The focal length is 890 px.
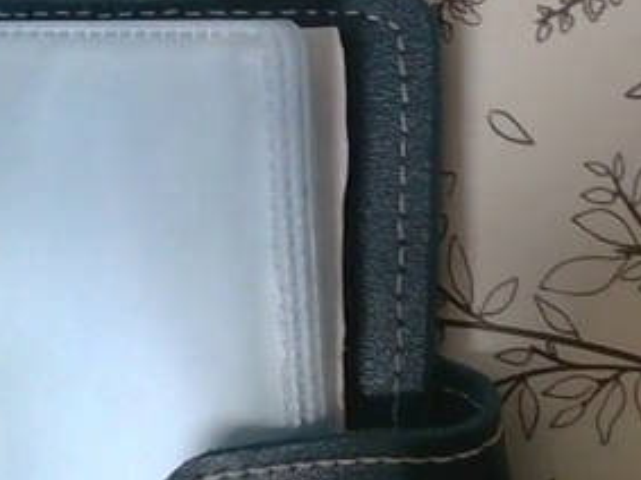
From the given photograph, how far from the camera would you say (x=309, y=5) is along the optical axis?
98 mm

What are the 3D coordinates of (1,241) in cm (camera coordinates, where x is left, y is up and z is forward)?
(3.8, 0.0, 11.6)

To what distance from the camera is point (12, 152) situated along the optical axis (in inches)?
4.43

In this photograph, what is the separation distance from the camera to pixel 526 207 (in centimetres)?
9.5

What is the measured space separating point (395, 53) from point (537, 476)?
1.96 inches

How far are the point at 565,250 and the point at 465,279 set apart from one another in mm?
12

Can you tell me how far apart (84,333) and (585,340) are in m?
0.06

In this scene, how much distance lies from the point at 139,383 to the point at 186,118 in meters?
0.03

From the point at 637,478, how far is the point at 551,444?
1.0 cm

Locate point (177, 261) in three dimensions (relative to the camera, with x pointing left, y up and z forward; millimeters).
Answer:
(16, -2, 104)

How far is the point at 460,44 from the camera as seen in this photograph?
0.313 feet

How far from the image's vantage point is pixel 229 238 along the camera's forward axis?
100mm

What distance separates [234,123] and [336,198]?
0.01 metres

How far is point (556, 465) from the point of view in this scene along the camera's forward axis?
98mm

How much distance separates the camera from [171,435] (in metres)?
0.11

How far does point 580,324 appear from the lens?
0.09m

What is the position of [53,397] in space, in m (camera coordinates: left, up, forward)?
(0.032, -0.019, 0.116)

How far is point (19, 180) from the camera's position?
4.44 inches
